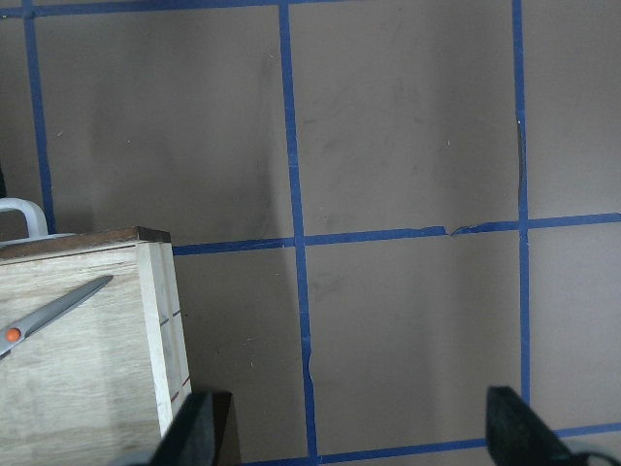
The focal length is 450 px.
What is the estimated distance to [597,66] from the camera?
46.7 centimetres

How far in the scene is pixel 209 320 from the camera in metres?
0.463

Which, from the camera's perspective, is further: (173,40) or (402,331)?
(402,331)

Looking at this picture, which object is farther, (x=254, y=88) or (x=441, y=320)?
(x=441, y=320)

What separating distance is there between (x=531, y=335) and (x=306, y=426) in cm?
26.4

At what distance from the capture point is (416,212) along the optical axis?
1.534 feet

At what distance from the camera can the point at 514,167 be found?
47.1 centimetres

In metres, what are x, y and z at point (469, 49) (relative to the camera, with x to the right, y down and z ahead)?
(0.159, -0.187, 0.455)

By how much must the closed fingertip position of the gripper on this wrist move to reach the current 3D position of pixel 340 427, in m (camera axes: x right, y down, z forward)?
(0.018, 0.150, 0.325)

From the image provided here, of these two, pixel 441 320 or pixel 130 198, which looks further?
pixel 441 320

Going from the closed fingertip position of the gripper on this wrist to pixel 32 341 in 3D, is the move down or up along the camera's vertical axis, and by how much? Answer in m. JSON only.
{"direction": "down", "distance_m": 0.023}

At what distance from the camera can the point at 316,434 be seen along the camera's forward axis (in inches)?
19.06

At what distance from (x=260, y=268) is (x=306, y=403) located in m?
0.153

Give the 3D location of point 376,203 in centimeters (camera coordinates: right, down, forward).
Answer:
(6.7, -3.2, 46.3)

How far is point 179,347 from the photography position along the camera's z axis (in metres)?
0.340

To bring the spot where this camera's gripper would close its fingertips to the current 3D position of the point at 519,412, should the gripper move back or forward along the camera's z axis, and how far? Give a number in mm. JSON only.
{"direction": "back", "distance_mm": 35}

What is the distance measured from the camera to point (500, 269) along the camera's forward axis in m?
0.481

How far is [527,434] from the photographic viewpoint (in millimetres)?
117

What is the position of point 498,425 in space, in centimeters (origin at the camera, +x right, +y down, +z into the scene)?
(5.6, 5.8, 13.6)

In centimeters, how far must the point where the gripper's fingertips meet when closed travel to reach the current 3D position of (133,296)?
23.6

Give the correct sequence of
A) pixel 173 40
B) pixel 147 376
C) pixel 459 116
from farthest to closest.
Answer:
pixel 459 116, pixel 173 40, pixel 147 376

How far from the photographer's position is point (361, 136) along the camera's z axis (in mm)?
455

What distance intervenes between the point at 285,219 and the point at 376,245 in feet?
0.322

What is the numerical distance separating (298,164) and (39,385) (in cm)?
29.0

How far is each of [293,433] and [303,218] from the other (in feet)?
0.755

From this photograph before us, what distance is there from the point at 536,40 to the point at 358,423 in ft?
1.450

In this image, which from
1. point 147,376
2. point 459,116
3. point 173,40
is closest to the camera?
point 147,376
